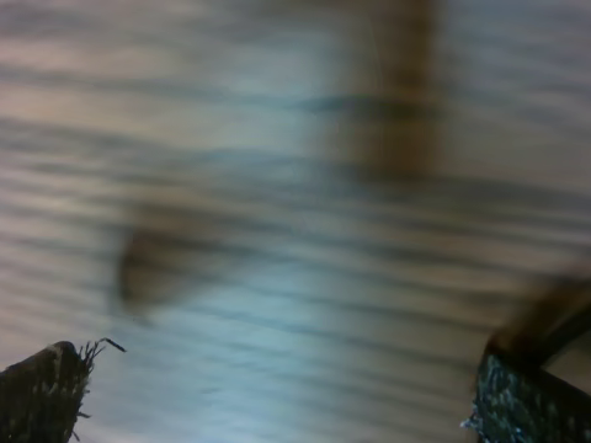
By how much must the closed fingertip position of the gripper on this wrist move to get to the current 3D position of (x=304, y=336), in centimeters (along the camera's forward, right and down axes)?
(0.8, 0.5, -0.5)

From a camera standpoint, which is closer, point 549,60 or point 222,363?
point 549,60

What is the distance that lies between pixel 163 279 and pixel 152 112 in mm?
42

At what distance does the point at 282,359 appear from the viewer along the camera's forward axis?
107 mm

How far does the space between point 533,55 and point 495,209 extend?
30 mm

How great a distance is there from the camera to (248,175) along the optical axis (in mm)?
88

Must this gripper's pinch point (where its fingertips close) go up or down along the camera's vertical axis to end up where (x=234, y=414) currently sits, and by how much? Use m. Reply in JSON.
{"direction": "down", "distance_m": 0.023}

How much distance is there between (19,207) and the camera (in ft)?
0.329

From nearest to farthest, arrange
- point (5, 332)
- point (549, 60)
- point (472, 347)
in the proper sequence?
point (549, 60)
point (472, 347)
point (5, 332)

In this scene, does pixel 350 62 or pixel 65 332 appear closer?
pixel 350 62

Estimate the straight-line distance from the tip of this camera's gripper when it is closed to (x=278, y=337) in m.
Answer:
0.011

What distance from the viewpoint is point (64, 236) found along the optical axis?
0.334 feet

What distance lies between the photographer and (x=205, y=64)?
0.080m

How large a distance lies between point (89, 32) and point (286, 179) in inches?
2.00

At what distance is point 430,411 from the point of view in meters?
0.107

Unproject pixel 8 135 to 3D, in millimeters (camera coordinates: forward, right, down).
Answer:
(93, -68, -20)

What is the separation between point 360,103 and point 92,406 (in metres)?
0.123

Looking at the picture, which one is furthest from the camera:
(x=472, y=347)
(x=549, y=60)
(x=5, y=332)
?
(x=5, y=332)

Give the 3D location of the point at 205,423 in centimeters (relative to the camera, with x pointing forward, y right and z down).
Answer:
(12.1, -2.8, 6.2)

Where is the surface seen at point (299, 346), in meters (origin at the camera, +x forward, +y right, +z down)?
(0.105, 0.001, 0.033)

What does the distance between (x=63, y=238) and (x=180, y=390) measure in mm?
55

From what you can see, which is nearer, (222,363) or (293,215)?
(293,215)

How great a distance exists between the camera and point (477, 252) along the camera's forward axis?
8.8cm

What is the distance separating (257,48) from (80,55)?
3.9 centimetres

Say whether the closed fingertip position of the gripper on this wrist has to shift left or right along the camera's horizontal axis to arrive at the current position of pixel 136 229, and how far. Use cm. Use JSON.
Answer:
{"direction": "left", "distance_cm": 3.7}

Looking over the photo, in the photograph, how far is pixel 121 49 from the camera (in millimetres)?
81

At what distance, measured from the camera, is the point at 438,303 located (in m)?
0.094
